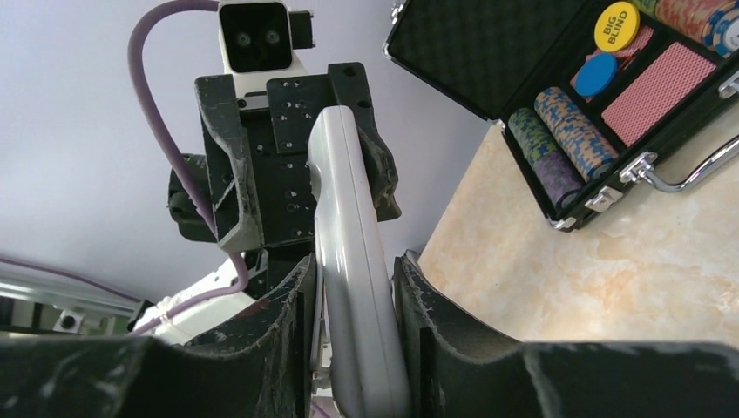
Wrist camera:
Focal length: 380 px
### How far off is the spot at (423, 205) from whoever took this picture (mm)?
Approx. 760 mm

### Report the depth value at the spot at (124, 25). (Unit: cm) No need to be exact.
Approx. 54 cm

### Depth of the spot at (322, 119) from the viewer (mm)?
Approx. 161 mm

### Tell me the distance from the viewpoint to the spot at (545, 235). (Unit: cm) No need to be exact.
Approx. 47 cm

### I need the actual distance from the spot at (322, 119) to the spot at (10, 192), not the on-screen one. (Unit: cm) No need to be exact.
Approx. 74 cm

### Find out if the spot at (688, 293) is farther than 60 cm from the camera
No

